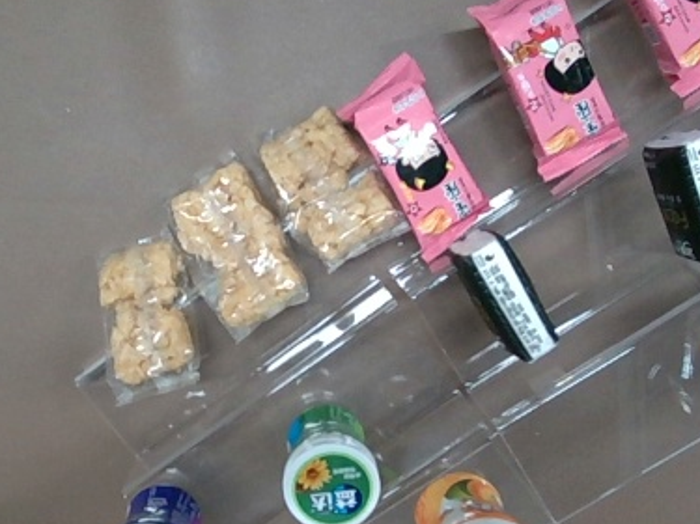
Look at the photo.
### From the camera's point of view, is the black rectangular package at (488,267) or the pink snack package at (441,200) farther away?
the pink snack package

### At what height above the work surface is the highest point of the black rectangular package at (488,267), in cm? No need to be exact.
approximately 14 cm

